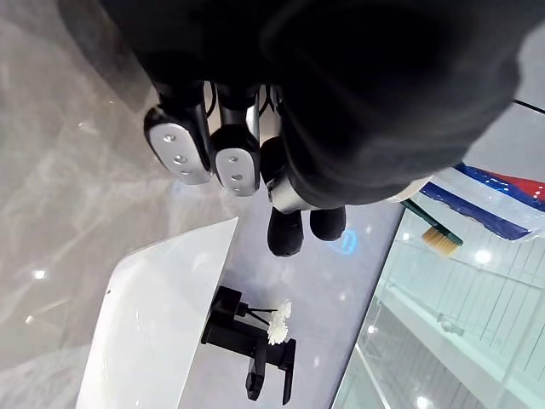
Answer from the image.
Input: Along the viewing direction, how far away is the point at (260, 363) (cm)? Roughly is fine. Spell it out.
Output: thirty-seven centimetres
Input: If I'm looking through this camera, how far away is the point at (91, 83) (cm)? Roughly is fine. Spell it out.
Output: six centimetres
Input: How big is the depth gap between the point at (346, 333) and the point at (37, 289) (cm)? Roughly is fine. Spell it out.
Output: forty-three centimetres
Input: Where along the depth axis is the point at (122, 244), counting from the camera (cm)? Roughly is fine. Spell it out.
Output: ten centimetres
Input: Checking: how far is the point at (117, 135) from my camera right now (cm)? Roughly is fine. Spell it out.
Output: eight centimetres
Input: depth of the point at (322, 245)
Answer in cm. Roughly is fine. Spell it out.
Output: forty-nine centimetres
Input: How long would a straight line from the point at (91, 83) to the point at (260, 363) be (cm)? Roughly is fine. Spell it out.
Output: forty centimetres
